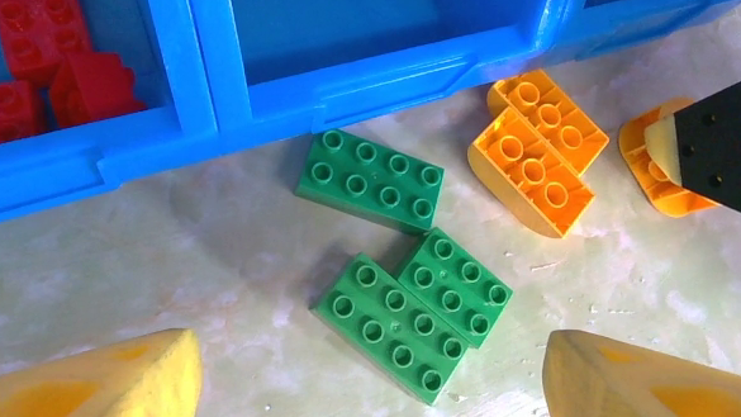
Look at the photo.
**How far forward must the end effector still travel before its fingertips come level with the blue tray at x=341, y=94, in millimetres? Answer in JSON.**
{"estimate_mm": 118}

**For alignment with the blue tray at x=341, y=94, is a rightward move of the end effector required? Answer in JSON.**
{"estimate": false}

